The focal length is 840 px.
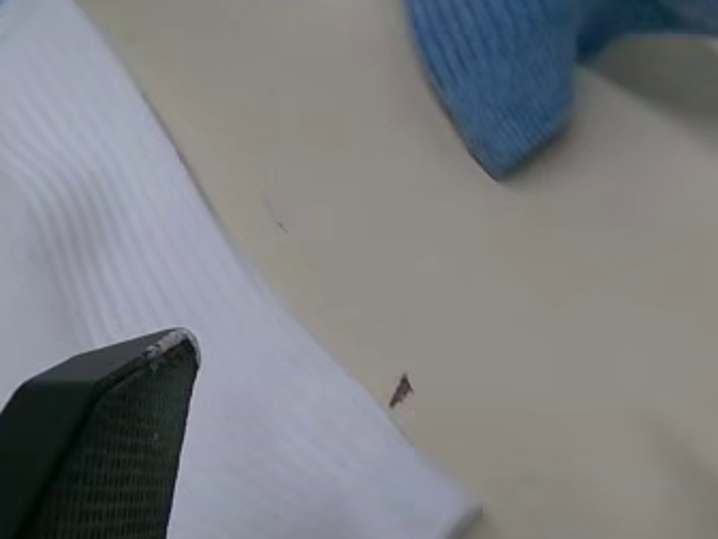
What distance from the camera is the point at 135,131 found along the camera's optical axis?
0.19 metres

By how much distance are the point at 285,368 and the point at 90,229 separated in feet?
0.17

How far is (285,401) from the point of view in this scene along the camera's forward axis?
160 millimetres

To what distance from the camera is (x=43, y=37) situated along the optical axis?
0.21 m

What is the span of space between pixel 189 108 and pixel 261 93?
0.67 inches

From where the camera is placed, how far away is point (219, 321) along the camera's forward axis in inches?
6.64

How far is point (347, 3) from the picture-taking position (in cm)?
21.5

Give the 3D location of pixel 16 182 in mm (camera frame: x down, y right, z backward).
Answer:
(-18, -73, -185)

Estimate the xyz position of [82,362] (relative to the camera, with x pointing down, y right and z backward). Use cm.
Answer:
(1.0, -2.8, -8.8)

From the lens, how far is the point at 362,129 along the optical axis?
0.20 m

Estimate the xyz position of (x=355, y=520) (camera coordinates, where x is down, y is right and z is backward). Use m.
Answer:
(0.044, 0.000, -0.148)

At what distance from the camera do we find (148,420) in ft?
0.29

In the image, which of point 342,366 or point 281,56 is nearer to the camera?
point 342,366

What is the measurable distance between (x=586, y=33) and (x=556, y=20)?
0.060 ft

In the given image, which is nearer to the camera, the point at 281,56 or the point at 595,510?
the point at 595,510

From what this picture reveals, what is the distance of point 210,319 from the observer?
0.17 m

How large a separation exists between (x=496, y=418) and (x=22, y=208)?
0.354 ft

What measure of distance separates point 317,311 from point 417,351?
2.2 cm

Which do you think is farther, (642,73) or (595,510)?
(642,73)

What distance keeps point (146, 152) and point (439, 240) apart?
6.8 centimetres

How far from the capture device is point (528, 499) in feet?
0.49
